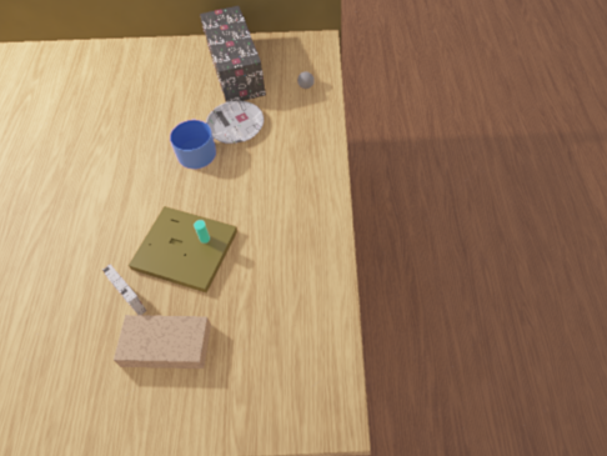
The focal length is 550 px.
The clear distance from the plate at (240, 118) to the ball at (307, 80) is 12.5 cm.
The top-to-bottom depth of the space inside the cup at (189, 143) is 6.4 cm.
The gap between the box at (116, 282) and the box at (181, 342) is 1.2 cm.
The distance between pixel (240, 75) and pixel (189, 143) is 20.3 cm.
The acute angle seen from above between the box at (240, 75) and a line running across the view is 73 deg.
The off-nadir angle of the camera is 32 deg.
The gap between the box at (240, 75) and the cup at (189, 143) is 11.9 cm.
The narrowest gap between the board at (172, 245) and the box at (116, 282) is 2.7 cm.
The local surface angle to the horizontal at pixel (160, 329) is 0 deg.
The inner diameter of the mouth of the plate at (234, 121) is 13.4 cm.
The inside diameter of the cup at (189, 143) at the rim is 9.0 cm.
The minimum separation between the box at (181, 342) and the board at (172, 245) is 6.3 cm.
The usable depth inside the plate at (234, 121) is 1.2 cm.
